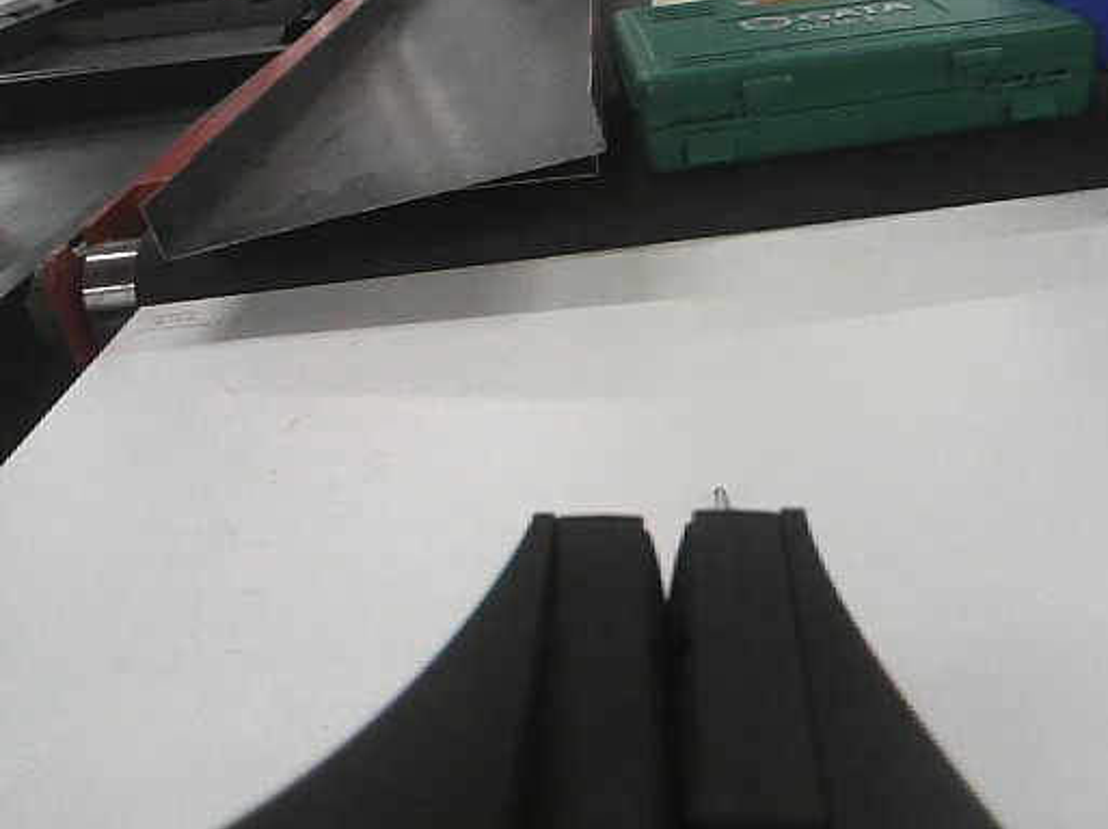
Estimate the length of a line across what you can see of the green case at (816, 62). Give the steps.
Real size ~ 34.1 cm
Edges: (624, 87), (1087, 27)
Apparent size = sqrt((1087 - 624)**2 + (87 - 27)**2) = 467 px
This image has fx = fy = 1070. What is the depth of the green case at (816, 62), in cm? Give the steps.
Distance = focal length * real size / apparent size = 1070 * 34.1 / 467 = 78.1 cm
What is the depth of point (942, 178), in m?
0.791
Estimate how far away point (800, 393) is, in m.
0.566
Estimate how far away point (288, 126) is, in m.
0.957
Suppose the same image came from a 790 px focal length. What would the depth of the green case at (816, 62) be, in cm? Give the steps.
Distance = focal length * real size / apparent size = 790 * 34.1 / 467 = 57.7 cm
